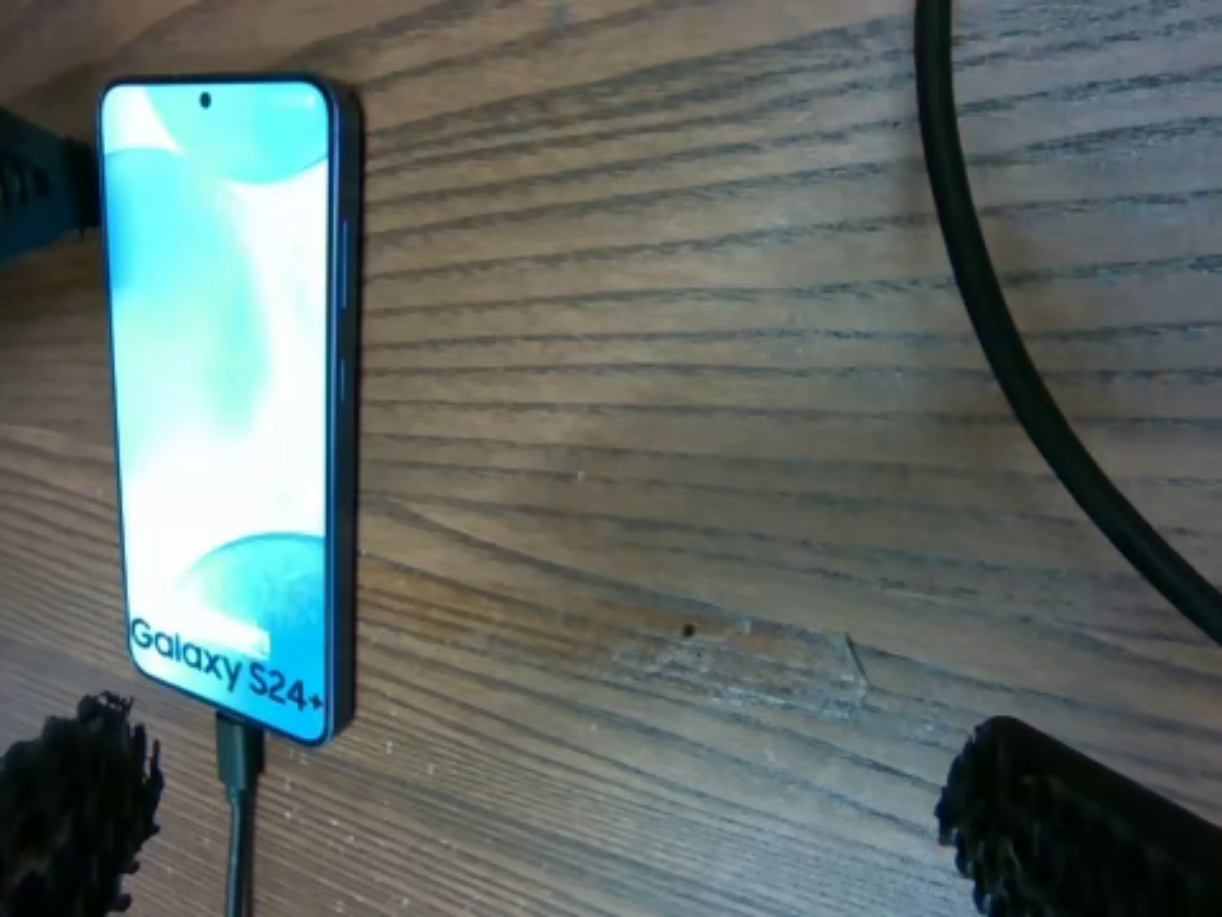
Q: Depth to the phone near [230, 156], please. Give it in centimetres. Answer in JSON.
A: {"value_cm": 18.3}
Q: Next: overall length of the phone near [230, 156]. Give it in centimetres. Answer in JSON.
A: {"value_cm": 15.4}
